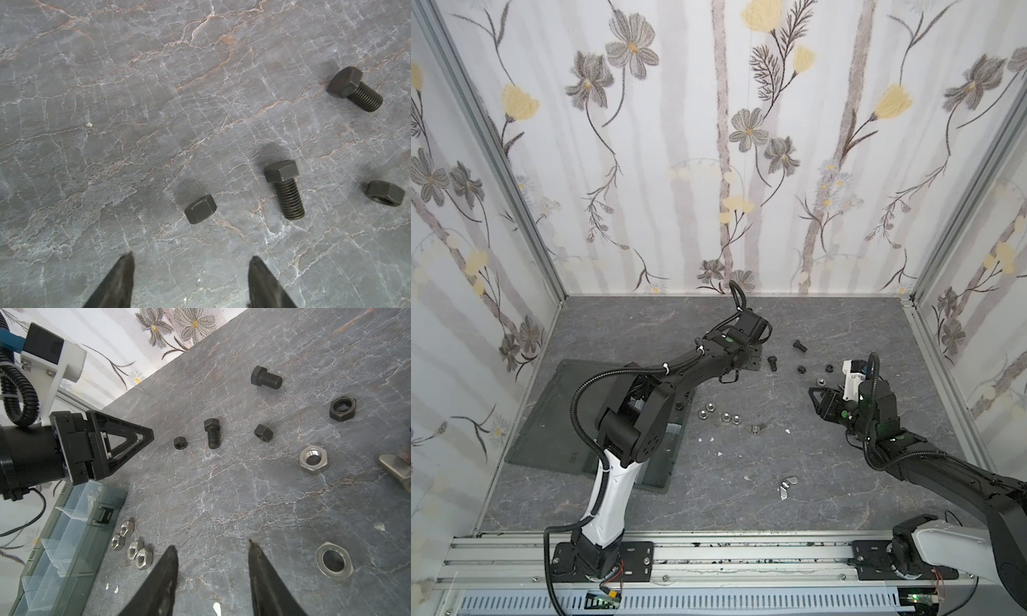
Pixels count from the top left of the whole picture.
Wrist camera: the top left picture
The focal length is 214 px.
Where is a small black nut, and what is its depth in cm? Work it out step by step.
Location: (200, 209)
Endpoints: (187, 217), (214, 202)
Span in pixels = √((214 − 187)² + (217 − 202)²) = 31 px
Real span ≈ 2.4 cm
Distance = focal length × real span ÷ span in pixels = 214 × 2.4 ÷ 31 = 16.6 cm
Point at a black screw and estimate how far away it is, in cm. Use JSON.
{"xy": [284, 188], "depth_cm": 16.1}
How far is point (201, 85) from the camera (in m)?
0.188
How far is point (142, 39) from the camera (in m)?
0.193
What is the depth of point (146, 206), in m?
0.167
